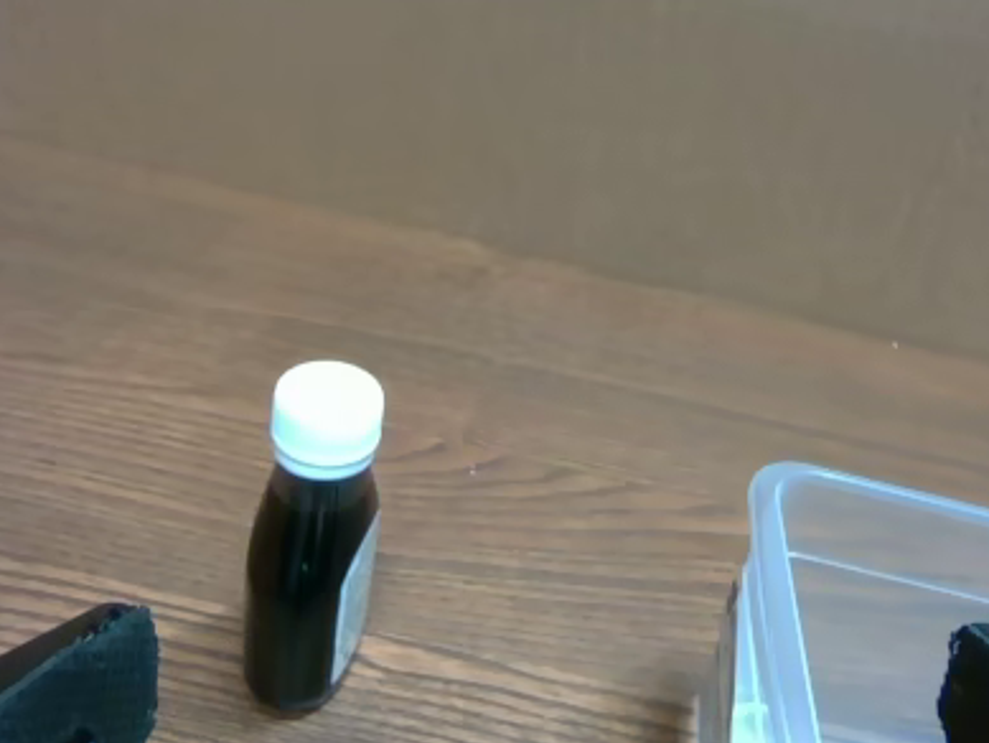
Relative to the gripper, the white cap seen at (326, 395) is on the left.
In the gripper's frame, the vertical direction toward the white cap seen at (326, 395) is down.
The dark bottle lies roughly 148 mm from the fingertips.
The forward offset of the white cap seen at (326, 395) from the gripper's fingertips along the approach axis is 126 mm.
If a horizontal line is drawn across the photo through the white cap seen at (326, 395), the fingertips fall below it.
